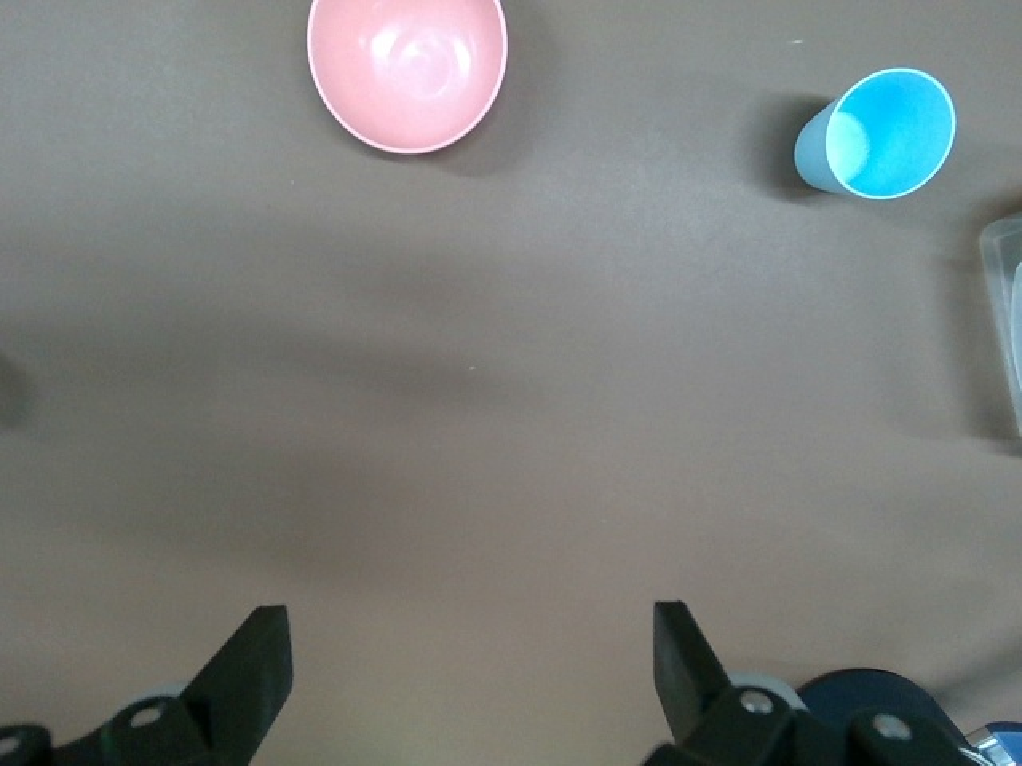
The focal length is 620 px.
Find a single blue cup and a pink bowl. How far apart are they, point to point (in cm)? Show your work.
Single blue cup: at (877, 134), depth ≈ 43.9 cm
Pink bowl: at (408, 72), depth ≈ 44.9 cm
Difference across the image ≈ 34.1 cm
Depth difference = 44.9 − 43.9 = 1.0 cm
Straight-line distance = √(difference across the image² + depth difference²) = √(34.1² + 1.0²) = 34.1 cm
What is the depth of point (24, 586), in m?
0.597
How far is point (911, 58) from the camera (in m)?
0.437
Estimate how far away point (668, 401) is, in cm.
51.0
